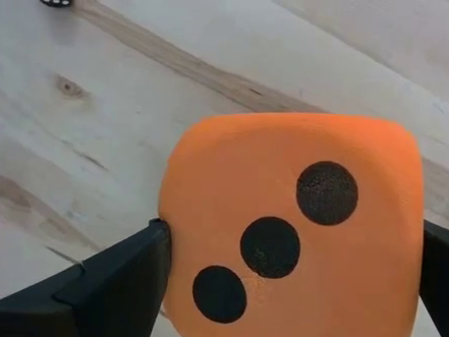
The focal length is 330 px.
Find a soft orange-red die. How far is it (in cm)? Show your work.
Pixel: (290, 208)
Endpoints: (173, 240), (422, 240)
Size in pixels = 422 - 173 = 249 px
True size ≈ 6.9 cm
Distance from the camera = focal length · true size / size in pixels = 330 · 6.9 / 249 = 9.1 cm
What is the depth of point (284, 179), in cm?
9.0
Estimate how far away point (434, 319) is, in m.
0.091
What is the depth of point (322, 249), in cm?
8.9
